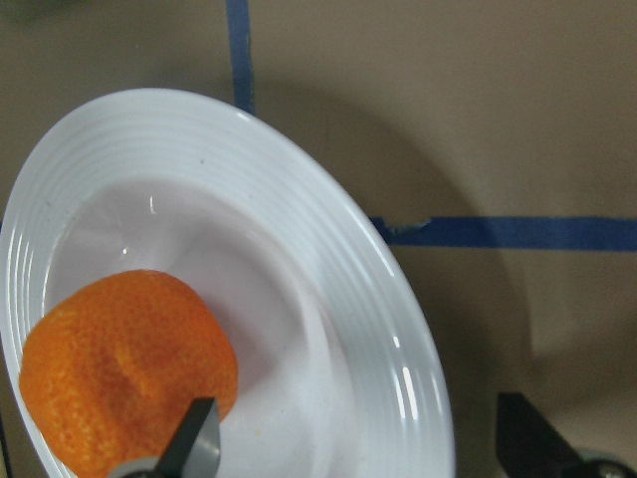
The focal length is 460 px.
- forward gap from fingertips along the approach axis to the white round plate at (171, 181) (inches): 0.5
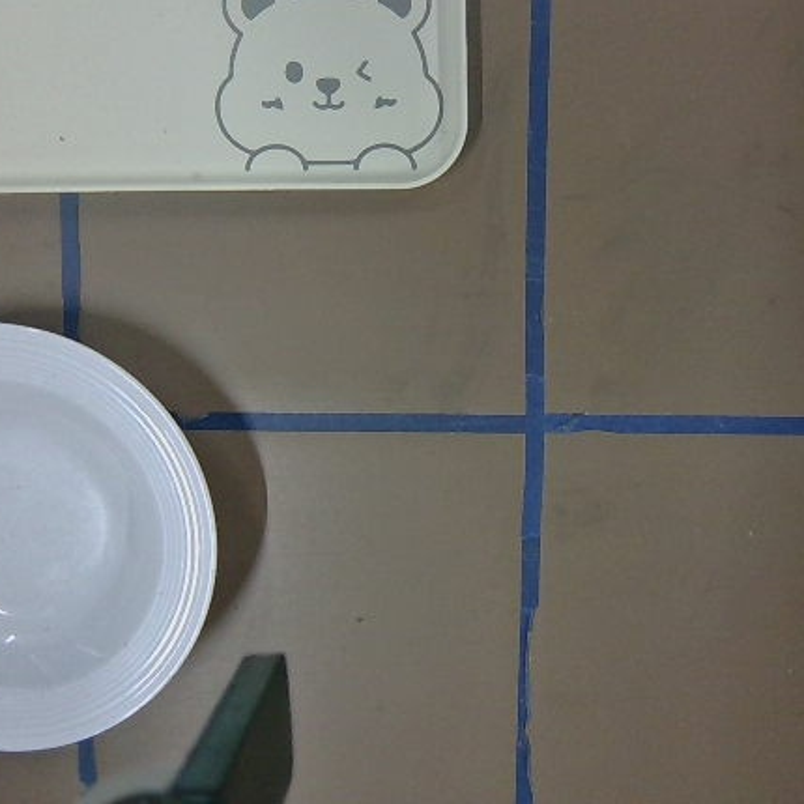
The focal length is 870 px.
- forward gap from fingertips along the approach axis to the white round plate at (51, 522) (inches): 11.8
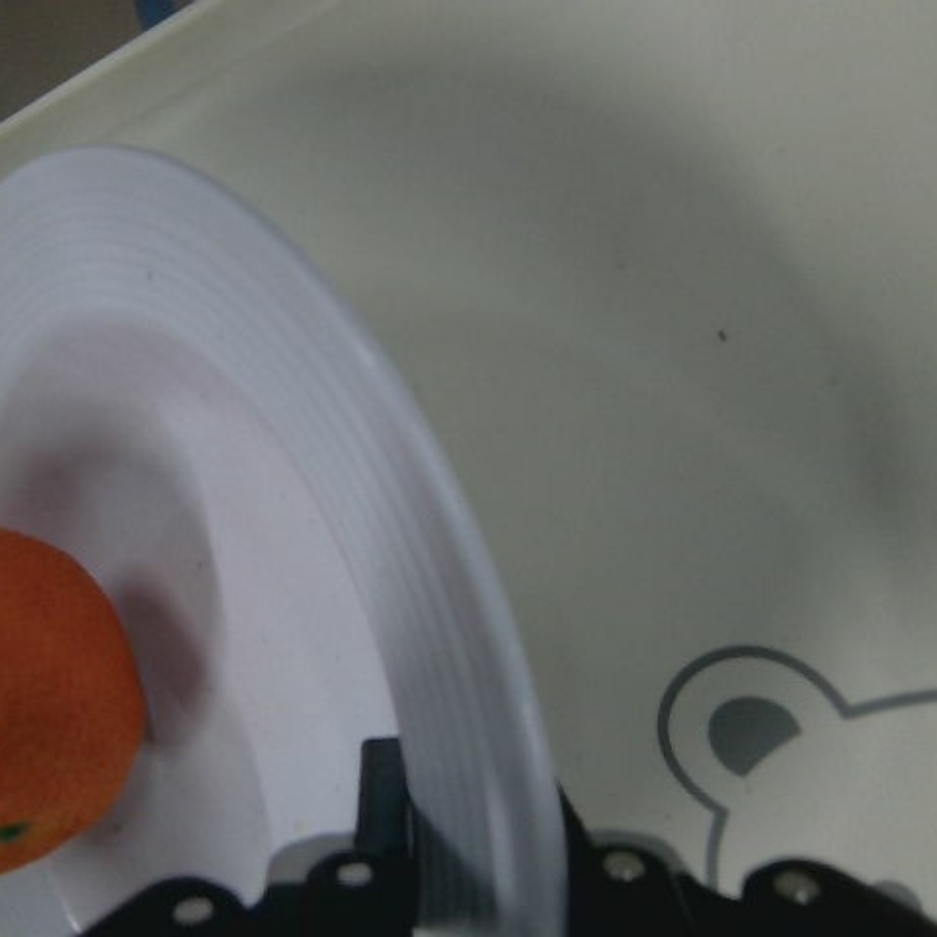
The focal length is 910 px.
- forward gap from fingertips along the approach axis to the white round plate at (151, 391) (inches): 0.6
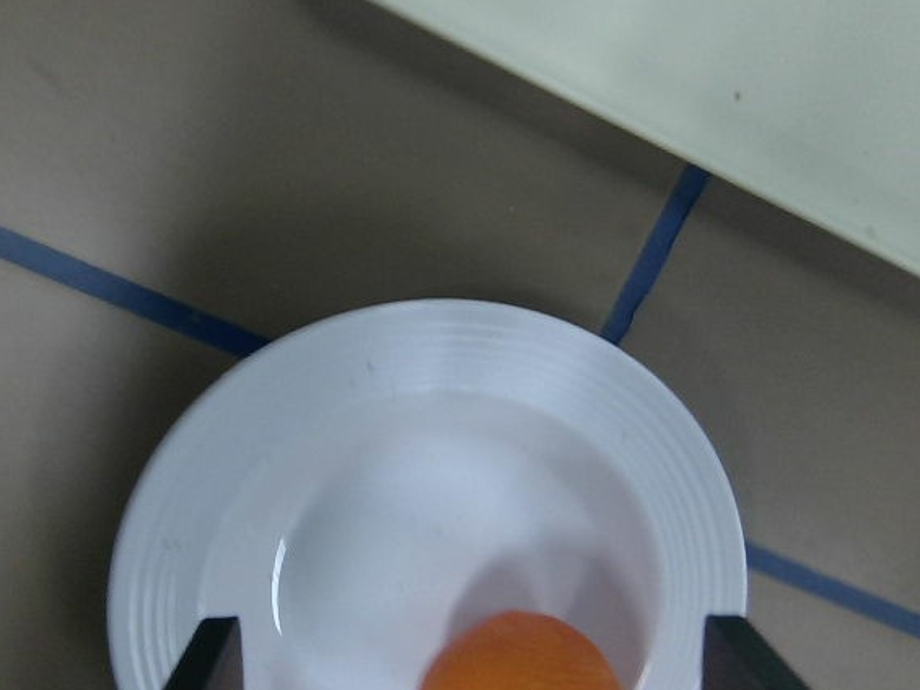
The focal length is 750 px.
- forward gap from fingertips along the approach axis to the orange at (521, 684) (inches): 3.1
